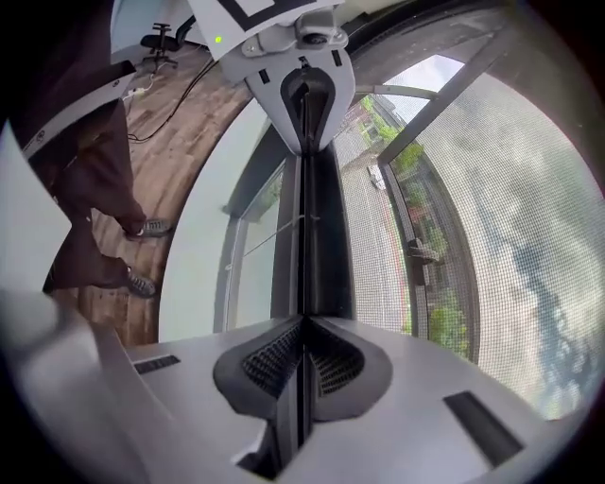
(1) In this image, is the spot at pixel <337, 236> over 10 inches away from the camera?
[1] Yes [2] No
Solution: 2
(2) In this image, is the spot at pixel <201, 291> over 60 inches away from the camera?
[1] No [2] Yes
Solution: 1
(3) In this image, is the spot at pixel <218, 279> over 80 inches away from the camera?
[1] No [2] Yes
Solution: 1
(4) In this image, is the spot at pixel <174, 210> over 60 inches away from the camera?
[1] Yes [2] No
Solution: 2
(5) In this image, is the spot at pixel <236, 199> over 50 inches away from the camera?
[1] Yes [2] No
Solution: 2
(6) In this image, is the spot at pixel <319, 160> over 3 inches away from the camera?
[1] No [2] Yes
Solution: 2
